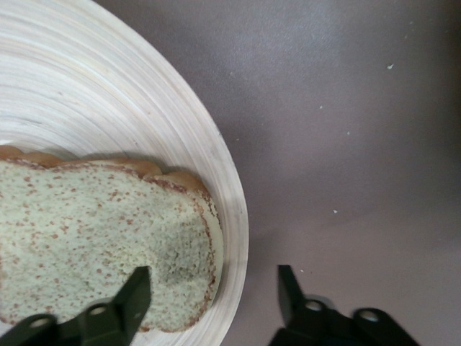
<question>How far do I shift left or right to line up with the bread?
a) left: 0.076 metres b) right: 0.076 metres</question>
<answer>a) left: 0.076 metres</answer>
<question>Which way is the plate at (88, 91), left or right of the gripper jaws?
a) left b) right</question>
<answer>a) left</answer>
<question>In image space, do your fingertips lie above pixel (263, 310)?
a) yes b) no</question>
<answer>a) yes</answer>
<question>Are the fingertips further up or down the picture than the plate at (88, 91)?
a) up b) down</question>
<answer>b) down</answer>
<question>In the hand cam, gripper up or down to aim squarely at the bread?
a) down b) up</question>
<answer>b) up</answer>
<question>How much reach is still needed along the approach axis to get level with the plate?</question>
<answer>0.007 metres</answer>
